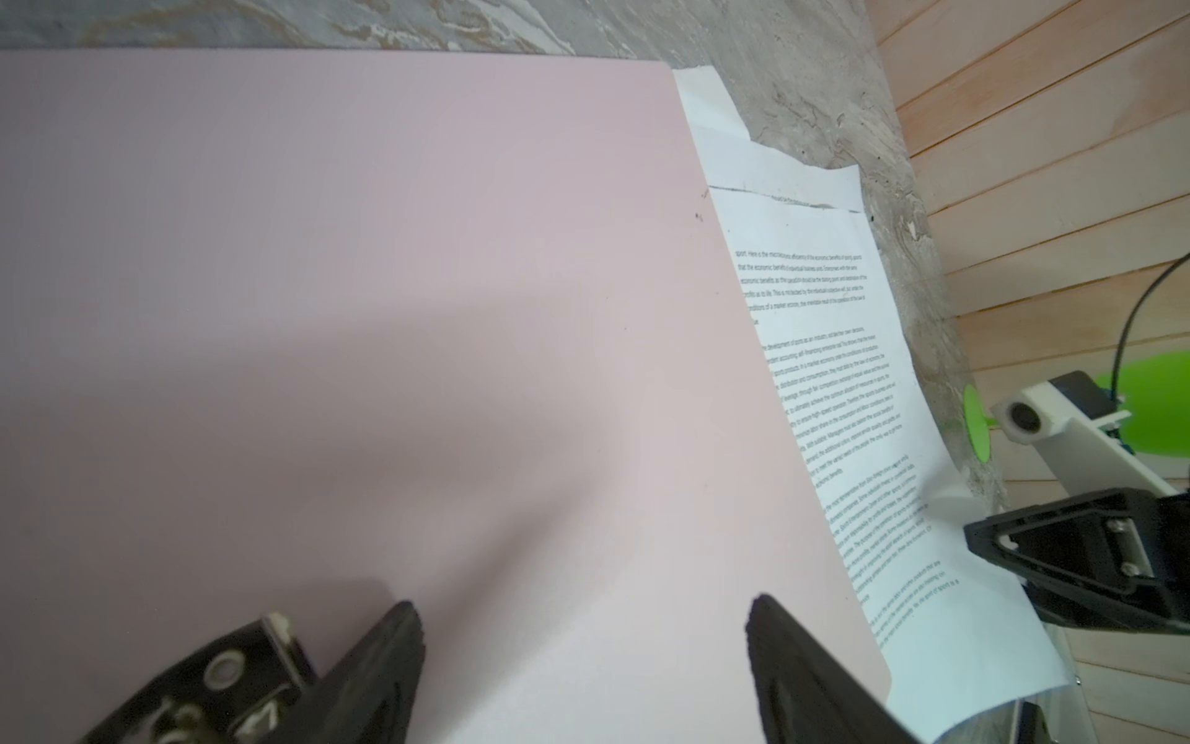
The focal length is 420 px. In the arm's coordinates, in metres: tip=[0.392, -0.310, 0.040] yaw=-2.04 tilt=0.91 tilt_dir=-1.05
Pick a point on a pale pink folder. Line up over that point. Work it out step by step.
Pale pink folder: at (382, 363)
Where the gripper would land: (531, 605)
Offset right in the image ≈ -0.042 m
Offset up in the image ≈ 0.056 m
Image right, in the arm's axes = (cos(yaw), sin(yaw)) = (cos(-2.04), sin(-2.04)) = (-0.452, -0.892)
Image up, in the arm's axes = (-sin(yaw), cos(yaw)) = (0.892, -0.452)
Move = offset right × image right + offset up × image up = -0.042 × (-0.452, -0.892) + 0.056 × (0.892, -0.452) = (0.069, 0.012) m
Goal = tip + move = (0.392, -0.310) + (0.069, 0.012) = (0.461, -0.298) m
Length of the move = √(0.069² + 0.012²) = 0.070 m
Lined up before moving (within 0.02 m)? 0.070 ≥ 0.02, so no
